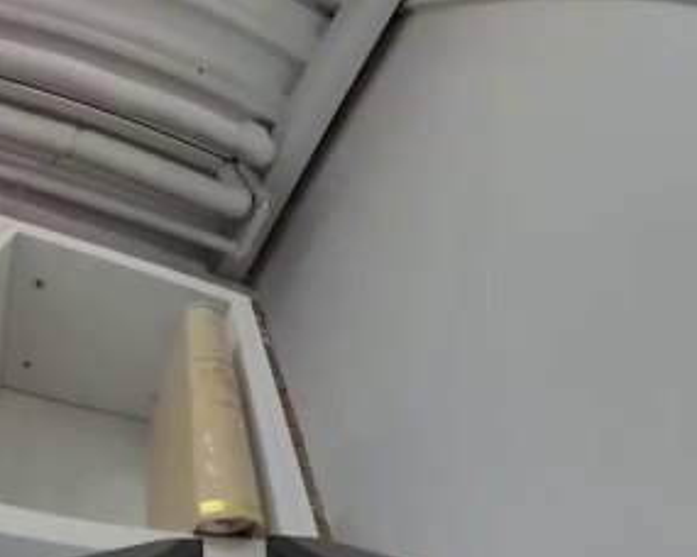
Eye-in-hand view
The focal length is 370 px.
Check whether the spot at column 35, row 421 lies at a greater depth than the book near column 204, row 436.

Yes.

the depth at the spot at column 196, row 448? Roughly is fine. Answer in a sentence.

The spot at column 196, row 448 is at a depth of 21 cm.

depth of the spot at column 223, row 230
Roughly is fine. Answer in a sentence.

The camera is separated from the spot at column 223, row 230 by 108 cm.

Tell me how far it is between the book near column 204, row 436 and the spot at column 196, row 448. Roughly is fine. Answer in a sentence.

The segment joining the book near column 204, row 436 and the spot at column 196, row 448 has a length of 1 cm.

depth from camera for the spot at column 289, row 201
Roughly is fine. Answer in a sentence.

The z-distance from the camera to the spot at column 289, row 201 is 139 cm.

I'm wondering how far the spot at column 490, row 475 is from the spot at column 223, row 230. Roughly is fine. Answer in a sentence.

Going straight from the spot at column 223, row 230 to the spot at column 490, row 475 covers 93 cm.

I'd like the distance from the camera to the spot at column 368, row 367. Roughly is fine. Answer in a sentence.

Looking through the camera, the spot at column 368, row 367 is about 74 cm away.

